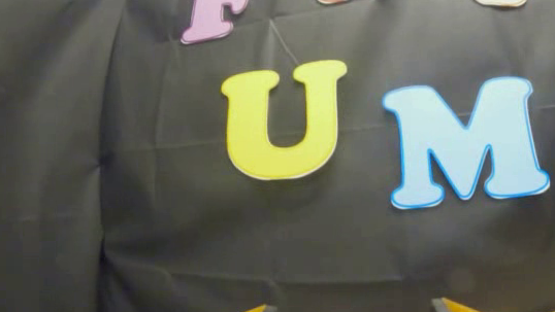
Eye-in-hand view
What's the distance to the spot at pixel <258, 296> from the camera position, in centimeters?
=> 83 centimeters
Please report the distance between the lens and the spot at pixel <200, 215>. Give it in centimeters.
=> 92 centimeters
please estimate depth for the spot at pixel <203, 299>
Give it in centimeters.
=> 88 centimeters
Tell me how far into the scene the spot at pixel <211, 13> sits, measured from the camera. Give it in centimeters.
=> 111 centimeters
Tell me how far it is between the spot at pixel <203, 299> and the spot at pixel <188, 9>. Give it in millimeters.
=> 1144 millimeters
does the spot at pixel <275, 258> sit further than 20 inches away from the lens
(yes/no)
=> yes
